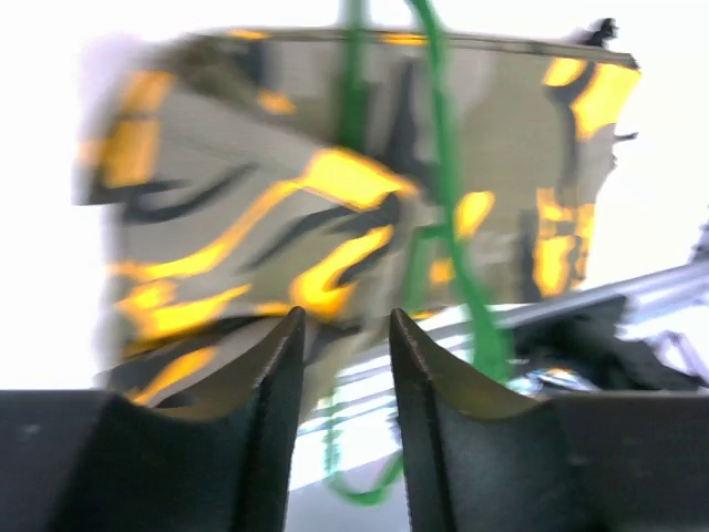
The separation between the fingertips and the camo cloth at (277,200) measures ninety-three millimetres.
